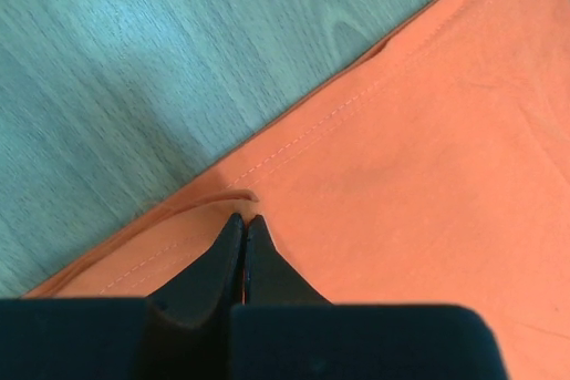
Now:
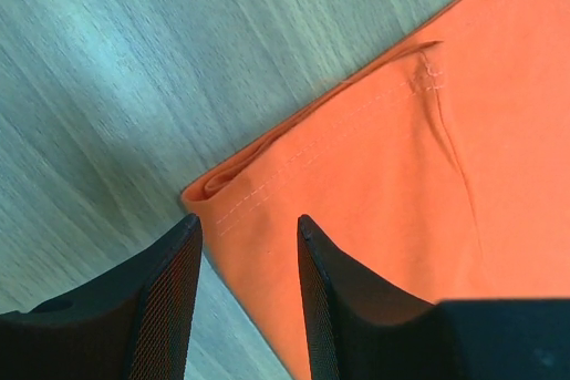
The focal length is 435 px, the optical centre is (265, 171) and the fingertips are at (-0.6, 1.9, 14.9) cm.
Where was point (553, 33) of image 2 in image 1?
[455, 108]
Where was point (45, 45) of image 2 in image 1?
out of view
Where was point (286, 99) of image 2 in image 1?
[101, 214]
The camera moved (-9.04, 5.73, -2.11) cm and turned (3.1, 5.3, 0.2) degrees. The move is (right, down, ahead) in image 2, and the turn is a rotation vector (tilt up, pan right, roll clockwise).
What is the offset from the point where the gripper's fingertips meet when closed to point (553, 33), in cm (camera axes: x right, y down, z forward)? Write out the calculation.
In image 1: (455, 108)
Lens distortion: small
With the camera's turn undone = (455, 108) rotated by (-3.1, -5.3, -0.2) degrees = (408, 133)
Disparity in x = 408 - 553 = -145 px
Pixels from centre = 408 - 265 = 143 px
Depth = (focal length * move right - pixels from centre * move ahead) / disparity = (435 * (-9.04) - 143 * (-2.11)) / (-145) = (-3932.4 - (-301.73)) / (-145) = -3630.67 / (-145) = 25.0 cm
Right of the camera ~ 16.8 cm
Down from the camera ~ -8.0 cm
Offset = (right, down, depth) - fingertips = (16.8, -8.0, 25.0) - (-0.6, 1.9, 14.9) = (17.4, -9.9, 10.1) cm
Would closing now pinch that exact spot? no
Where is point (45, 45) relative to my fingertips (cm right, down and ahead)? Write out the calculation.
In image 1: out of view, so can't triangulate
Estimated depth ~ 14.8 cm
Right of the camera = (x - centre x) * depth / focal length = (45 - 265) * 14.8 / 435 = -7.5 cm
Down from the camera = (y - centre y) * depth / focal length = (45 - 171) * 14.8 / 435 = -4.3 cm
Offset = (right, down, depth) - fingertips = (-7.5, -4.3, 14.8) - (-0.6, 1.9, 14.9) = (-6.9, -6.2, -0.1) cm
Would closing now pinch that exact spot? no
